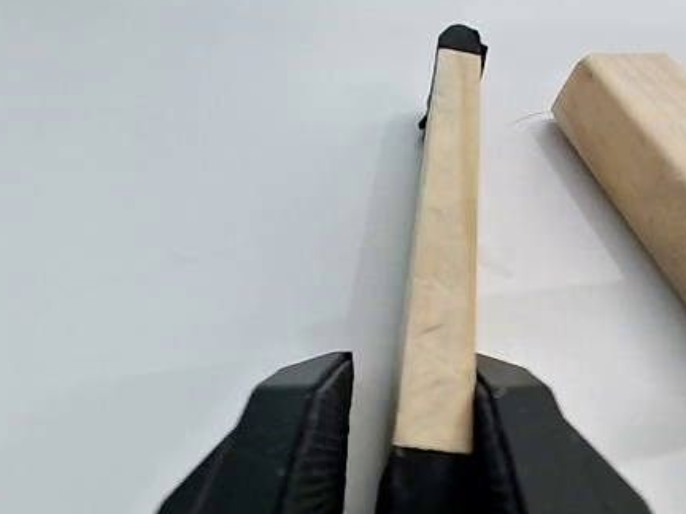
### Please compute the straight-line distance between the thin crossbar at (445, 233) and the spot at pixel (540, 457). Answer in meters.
approx. 0.054 m

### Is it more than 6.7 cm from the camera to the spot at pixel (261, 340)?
yep

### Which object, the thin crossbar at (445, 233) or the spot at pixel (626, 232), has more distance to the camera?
the spot at pixel (626, 232)

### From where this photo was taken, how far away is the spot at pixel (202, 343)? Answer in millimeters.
approx. 105 mm

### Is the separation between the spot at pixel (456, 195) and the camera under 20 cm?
yep

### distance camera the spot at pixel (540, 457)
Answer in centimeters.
approx. 5.7 cm

